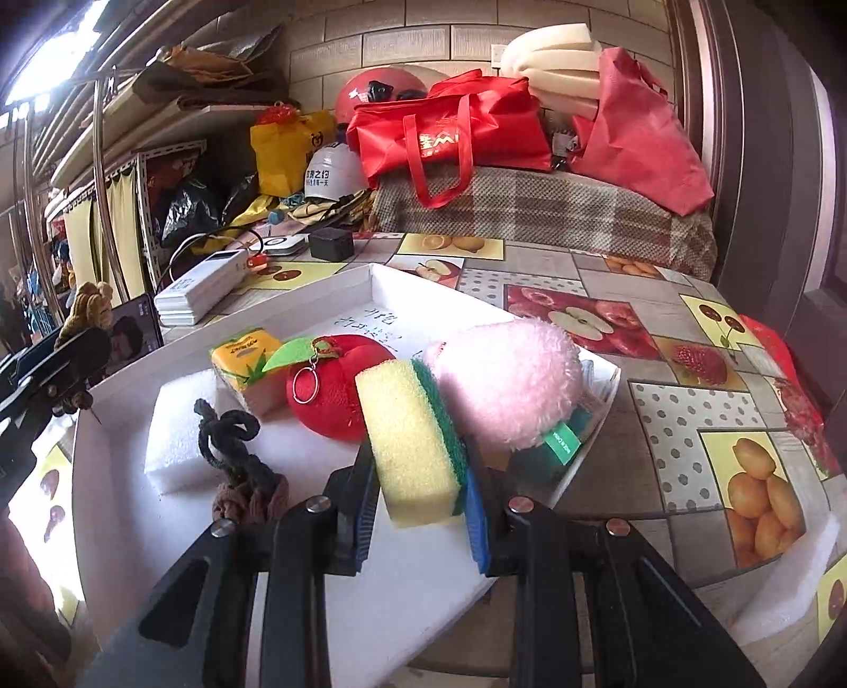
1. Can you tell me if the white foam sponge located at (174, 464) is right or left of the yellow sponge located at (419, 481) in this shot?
left
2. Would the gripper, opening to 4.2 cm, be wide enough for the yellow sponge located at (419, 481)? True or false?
true
